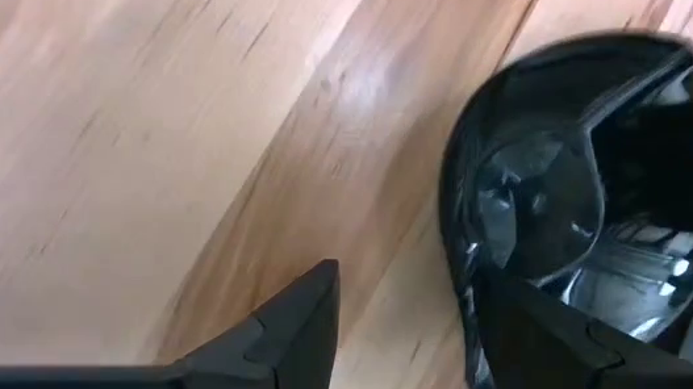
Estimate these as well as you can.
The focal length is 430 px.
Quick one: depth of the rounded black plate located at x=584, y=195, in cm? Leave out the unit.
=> 9.8
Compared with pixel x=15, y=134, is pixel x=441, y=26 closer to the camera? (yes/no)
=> No
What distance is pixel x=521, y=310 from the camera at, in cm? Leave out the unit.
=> 7.7
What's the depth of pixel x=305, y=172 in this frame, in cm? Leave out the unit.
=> 10.7
